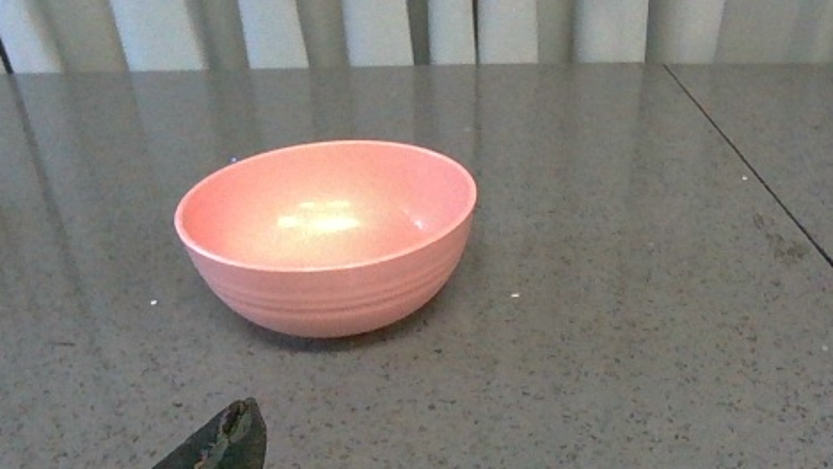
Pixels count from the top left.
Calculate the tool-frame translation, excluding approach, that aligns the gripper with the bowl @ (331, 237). Left: 8.6 centimeters and down: 11.6 centimeters.
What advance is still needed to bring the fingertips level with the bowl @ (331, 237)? 26.5 centimeters.
